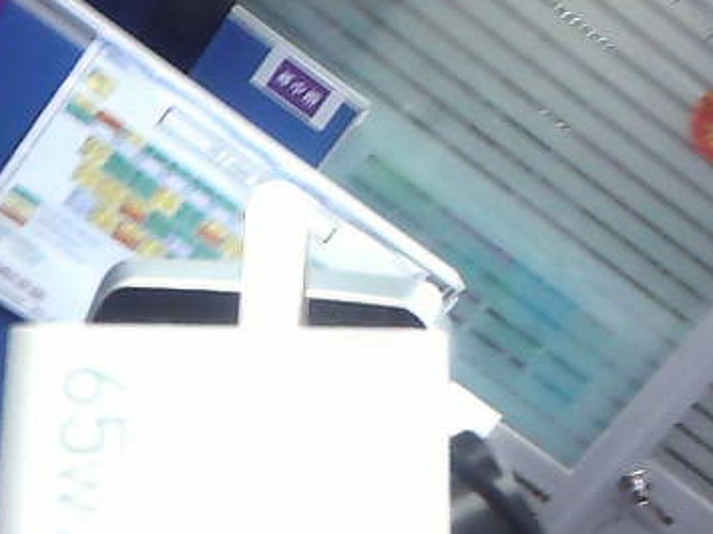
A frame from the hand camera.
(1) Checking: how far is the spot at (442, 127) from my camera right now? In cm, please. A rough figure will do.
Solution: 147 cm
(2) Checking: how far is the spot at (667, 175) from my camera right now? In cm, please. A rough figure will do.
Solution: 153 cm
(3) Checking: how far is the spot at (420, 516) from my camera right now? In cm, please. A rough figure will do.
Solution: 9 cm
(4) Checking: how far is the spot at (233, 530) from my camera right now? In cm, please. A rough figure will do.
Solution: 9 cm
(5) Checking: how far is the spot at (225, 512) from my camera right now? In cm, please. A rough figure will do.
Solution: 9 cm
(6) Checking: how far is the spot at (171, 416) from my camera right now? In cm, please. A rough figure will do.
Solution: 9 cm
